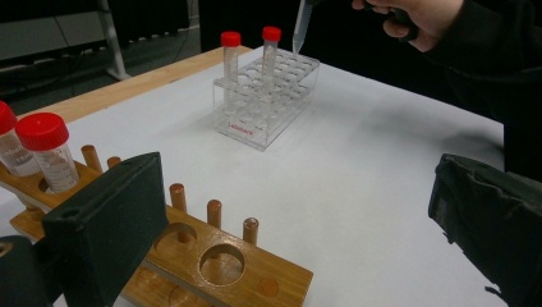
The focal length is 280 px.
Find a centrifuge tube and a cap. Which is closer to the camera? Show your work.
Centrifuge tube: at (40, 129), depth: about 14.2 cm
Cap: at (271, 32), depth: about 32.7 cm
Compare the depths: 14.2 < 32.7
Answer: centrifuge tube
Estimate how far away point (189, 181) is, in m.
0.30
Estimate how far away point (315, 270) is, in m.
0.24
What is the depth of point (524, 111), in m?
0.33
